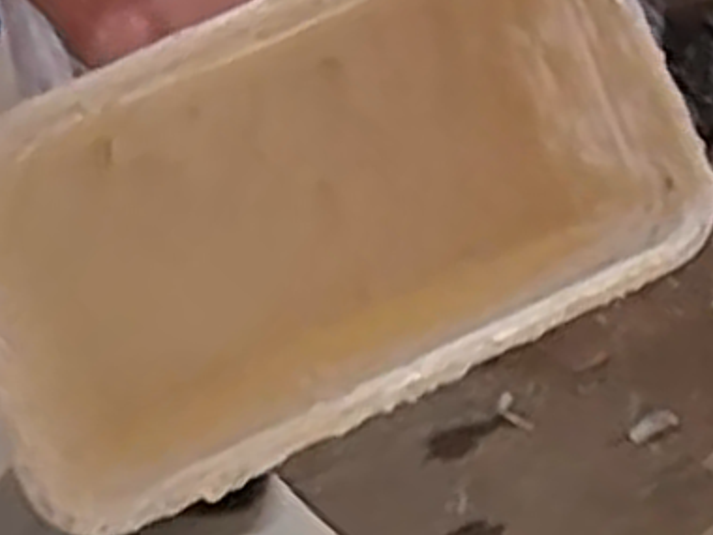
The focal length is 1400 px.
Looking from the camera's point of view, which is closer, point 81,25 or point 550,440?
point 81,25

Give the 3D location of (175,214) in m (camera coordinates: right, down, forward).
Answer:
(-0.062, -0.018, 0.482)

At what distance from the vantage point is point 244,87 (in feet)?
1.55

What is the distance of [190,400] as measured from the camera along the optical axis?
0.48 metres

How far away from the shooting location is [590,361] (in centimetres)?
72.7

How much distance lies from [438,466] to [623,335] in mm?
119

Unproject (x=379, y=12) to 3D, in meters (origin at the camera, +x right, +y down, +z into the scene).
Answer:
(0.008, -0.088, 0.480)

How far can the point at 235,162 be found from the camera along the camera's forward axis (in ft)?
1.58

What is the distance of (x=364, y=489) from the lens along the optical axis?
2.373 feet

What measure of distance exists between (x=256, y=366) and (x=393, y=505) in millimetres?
257

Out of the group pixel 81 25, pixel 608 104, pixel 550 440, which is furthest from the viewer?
pixel 550 440

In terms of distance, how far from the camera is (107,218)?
1.565 feet

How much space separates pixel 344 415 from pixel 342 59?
6.38 inches

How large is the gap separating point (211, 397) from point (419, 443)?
0.26 m

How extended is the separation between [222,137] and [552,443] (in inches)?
12.27

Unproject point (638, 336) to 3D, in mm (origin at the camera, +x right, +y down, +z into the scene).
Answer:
(147, 36, 732)

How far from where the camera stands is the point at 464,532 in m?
0.71

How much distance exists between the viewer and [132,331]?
48.2 centimetres

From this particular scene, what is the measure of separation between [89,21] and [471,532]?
0.35 meters

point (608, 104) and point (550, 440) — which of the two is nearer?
point (608, 104)

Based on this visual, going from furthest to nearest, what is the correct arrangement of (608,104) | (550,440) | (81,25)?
1. (550,440)
2. (81,25)
3. (608,104)

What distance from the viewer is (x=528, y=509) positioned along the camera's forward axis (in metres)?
0.71
